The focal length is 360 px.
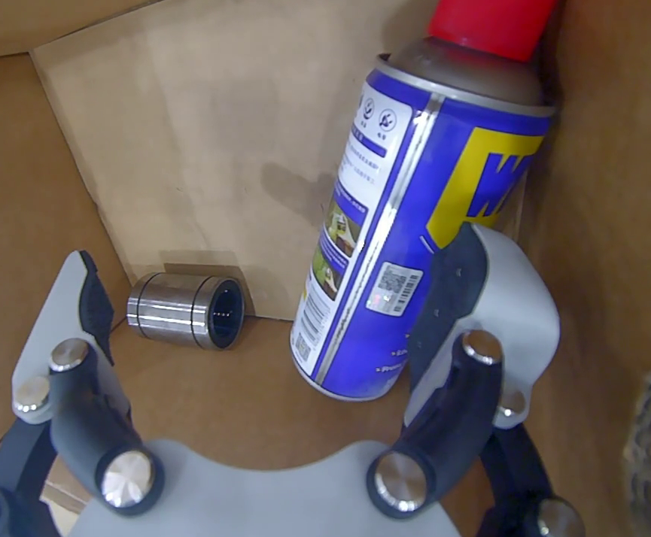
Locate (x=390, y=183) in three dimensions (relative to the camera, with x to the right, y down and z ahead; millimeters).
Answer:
(21, -28, 122)

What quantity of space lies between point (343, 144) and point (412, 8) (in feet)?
0.222

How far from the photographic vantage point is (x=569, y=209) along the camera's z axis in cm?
11.8

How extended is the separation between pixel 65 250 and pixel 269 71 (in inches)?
8.04

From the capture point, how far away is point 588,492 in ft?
0.325

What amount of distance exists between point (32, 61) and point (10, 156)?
65mm

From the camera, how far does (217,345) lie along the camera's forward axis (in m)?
0.242

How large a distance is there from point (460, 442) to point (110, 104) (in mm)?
250

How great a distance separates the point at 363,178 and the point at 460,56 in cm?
4.8

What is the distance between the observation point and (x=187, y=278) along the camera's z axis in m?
0.253

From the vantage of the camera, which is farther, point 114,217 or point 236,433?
point 114,217

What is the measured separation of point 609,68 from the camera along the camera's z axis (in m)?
0.087

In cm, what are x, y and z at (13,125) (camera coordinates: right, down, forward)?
(-19.9, -8.9, 19.3)

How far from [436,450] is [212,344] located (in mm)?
199

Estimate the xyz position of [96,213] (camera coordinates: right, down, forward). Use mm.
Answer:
(-187, -43, 266)

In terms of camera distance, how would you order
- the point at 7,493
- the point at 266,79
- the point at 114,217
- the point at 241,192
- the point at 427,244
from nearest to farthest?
the point at 7,493
the point at 427,244
the point at 266,79
the point at 241,192
the point at 114,217

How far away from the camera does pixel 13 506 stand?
6.0 centimetres

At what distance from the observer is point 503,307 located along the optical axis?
0.277 ft

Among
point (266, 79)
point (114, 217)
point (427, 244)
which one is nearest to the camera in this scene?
point (427, 244)

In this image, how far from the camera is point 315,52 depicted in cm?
16.2

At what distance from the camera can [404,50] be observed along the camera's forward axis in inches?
4.55

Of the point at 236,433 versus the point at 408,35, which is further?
the point at 236,433

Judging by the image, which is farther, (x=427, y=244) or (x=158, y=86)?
(x=158, y=86)
